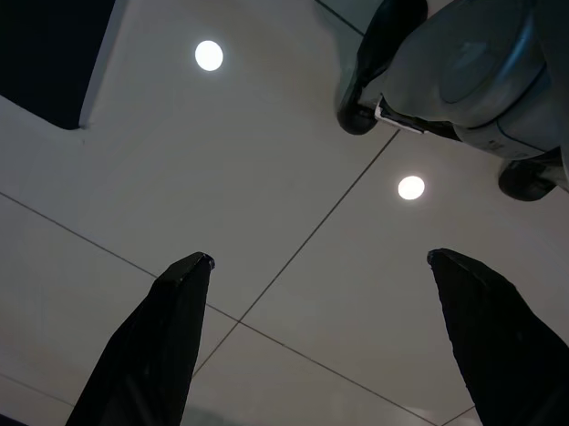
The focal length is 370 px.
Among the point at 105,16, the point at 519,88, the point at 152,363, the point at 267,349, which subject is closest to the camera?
the point at 152,363

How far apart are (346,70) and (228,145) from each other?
21.7 cm

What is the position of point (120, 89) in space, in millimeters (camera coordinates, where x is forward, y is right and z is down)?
(576, -255, -193)

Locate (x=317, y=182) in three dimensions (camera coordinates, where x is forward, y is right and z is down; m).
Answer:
(0.620, 0.055, -0.051)

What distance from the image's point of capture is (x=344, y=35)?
510mm

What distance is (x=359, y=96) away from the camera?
1.705ft

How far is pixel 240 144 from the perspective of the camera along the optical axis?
1.980 ft

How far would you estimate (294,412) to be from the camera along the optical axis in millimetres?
978

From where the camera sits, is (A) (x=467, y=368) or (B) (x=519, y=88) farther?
(B) (x=519, y=88)

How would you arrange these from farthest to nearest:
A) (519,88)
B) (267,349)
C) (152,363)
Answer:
(267,349)
(519,88)
(152,363)

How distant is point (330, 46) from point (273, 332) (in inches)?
23.36

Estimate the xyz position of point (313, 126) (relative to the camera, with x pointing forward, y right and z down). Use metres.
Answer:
(0.576, 0.044, -0.135)

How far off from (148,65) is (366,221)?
0.428 meters

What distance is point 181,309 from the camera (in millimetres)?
82

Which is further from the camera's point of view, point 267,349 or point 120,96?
point 267,349

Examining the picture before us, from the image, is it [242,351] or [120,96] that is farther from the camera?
[242,351]

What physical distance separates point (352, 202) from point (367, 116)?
0.507 ft

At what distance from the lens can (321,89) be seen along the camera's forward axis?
54.7cm

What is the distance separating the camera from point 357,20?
1.634 ft

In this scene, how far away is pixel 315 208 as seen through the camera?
0.646m

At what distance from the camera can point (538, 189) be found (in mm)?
553

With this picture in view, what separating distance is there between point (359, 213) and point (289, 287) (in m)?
0.218

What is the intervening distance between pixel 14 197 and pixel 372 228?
69.8 cm
